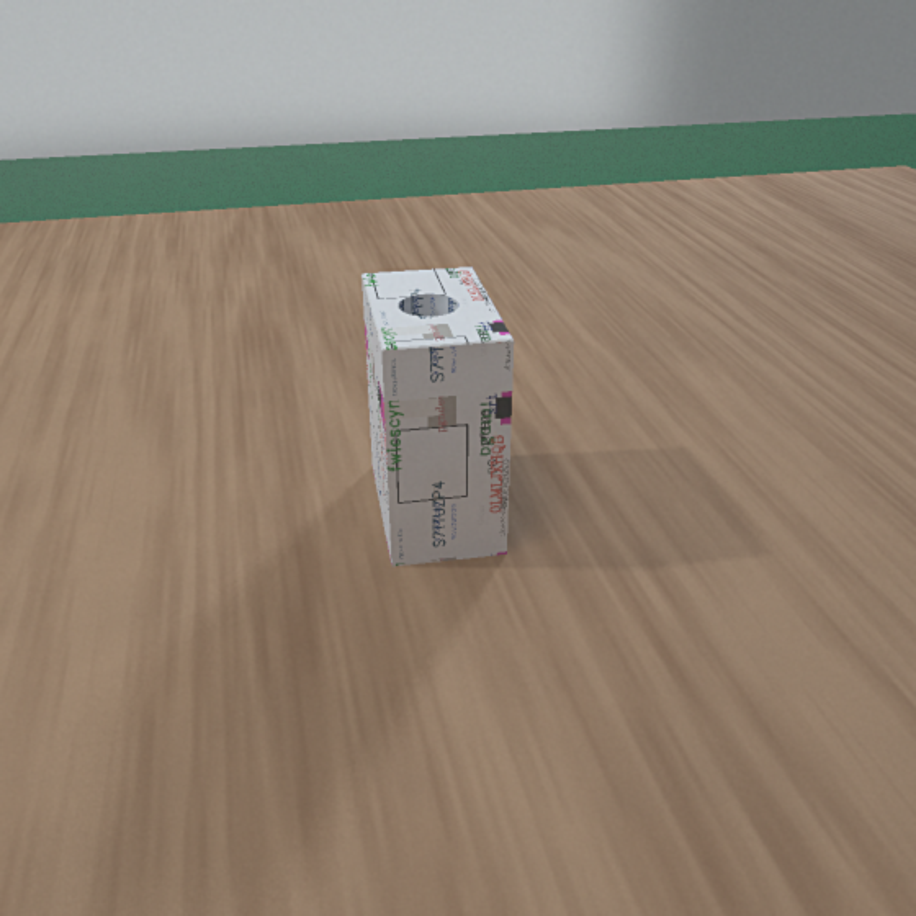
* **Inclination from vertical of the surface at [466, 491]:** 0 deg
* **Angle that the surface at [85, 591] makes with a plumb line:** 90 deg
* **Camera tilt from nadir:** 59 deg
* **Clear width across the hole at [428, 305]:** 0.8 in
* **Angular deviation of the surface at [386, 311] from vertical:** 90 deg
